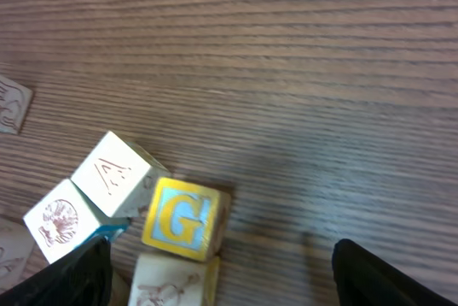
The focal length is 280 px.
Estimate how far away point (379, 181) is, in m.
0.138
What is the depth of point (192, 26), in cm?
17.7
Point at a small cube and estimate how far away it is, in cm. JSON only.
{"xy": [186, 220], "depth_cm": 11.8}
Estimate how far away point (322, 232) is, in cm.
13.7
